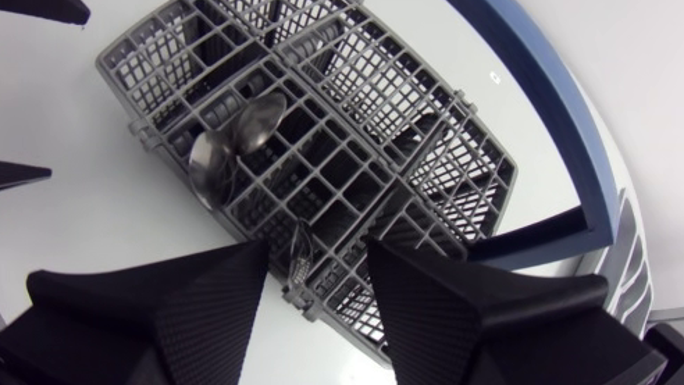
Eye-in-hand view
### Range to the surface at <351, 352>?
Relative to the camera, the surface at <351, 352> sits at a depth of 24.5 cm.

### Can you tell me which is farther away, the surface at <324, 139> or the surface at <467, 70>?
Between the surface at <324, 139> and the surface at <467, 70>, the more distant from the lens is the surface at <467, 70>.

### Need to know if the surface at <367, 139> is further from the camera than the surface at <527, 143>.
no

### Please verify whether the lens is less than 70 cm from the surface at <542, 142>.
yes

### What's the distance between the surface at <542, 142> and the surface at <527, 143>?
The Euclidean distance from the surface at <542, 142> to the surface at <527, 143> measures 4.2 cm.

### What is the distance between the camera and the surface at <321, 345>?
The surface at <321, 345> lies at roughly 23.9 cm from the camera.

